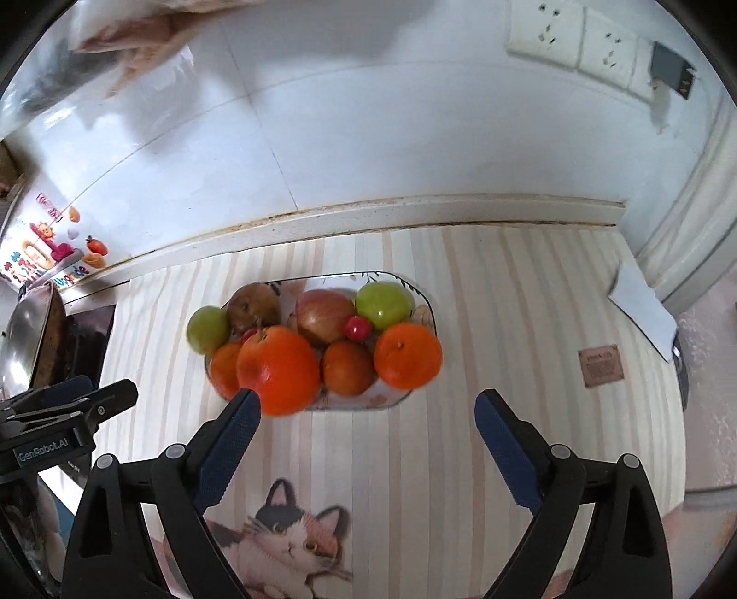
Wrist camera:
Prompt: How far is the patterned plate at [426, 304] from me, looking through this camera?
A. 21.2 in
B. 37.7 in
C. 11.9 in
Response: C.

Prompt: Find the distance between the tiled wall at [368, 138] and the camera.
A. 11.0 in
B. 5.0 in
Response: A.

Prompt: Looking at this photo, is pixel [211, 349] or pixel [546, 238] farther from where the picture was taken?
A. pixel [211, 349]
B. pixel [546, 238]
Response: B.

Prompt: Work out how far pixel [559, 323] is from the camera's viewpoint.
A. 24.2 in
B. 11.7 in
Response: B.

